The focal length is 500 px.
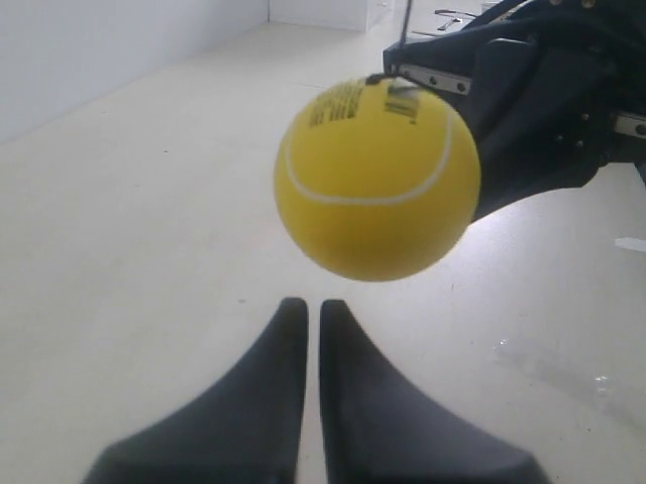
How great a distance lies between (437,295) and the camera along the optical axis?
38.3 centimetres

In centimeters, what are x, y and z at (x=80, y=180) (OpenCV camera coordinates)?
(-24.5, -3.9, 50.9)

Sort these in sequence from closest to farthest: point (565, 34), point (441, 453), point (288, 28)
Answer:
point (441, 453)
point (565, 34)
point (288, 28)

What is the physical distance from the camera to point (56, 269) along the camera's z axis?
390mm

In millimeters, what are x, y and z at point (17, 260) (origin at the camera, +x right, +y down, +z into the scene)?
(-241, 33, 399)

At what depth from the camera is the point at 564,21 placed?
7.58 inches

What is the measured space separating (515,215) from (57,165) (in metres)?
0.476

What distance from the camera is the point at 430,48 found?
23.9 cm

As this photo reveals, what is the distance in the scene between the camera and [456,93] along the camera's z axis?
237mm

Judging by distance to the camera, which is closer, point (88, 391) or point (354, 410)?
point (354, 410)

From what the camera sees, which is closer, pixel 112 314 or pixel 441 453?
pixel 441 453

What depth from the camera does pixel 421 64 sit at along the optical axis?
0.244m

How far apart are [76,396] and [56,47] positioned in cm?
45.2

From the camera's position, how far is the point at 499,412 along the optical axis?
299 mm

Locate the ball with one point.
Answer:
(375, 178)

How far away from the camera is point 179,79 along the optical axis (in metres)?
0.799

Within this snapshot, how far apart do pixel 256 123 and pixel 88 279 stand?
0.334 metres

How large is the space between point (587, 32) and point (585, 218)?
1.148ft
